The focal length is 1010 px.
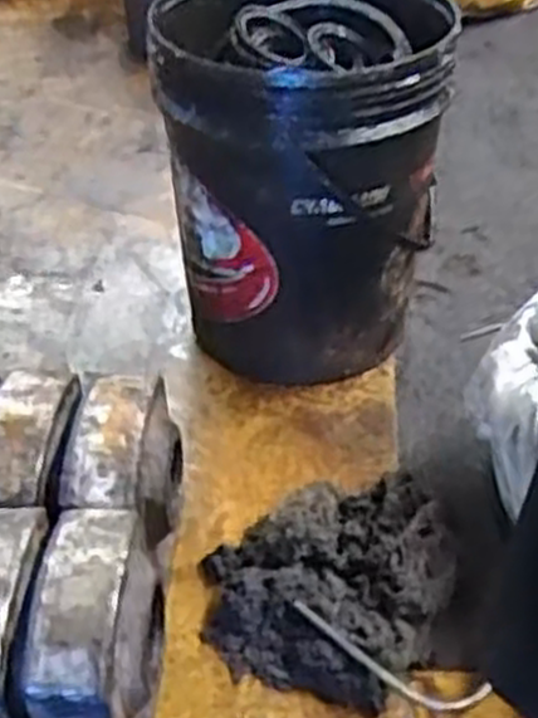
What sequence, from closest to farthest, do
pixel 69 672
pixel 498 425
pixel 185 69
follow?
1. pixel 69 672
2. pixel 498 425
3. pixel 185 69

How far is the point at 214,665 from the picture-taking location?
872 millimetres

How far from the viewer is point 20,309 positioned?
128.4 cm

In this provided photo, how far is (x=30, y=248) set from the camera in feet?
4.585

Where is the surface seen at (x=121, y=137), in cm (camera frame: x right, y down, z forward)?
(-24.5, -36.7, 170.3)

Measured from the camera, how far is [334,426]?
3.598ft

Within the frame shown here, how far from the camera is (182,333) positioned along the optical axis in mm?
1233

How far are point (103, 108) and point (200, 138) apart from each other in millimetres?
893

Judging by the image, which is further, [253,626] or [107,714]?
[253,626]

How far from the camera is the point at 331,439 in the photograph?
3.536 feet

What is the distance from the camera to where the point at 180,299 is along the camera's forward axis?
130.4cm

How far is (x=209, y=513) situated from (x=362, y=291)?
0.981 ft

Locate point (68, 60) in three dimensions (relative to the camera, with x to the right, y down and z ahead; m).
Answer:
(-0.401, -0.595, 2.060)

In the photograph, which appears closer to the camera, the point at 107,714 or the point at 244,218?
the point at 107,714

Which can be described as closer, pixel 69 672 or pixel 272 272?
pixel 69 672

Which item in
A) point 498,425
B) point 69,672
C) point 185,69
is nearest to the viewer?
point 69,672

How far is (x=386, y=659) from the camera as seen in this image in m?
0.838

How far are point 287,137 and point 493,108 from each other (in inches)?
37.53

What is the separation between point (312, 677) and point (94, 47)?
5.383ft

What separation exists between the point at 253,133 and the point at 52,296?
45.6 cm

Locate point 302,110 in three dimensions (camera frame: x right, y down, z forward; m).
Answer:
(0.031, -0.228, 0.936)

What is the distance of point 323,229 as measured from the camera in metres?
1.036

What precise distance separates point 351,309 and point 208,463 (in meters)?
0.234
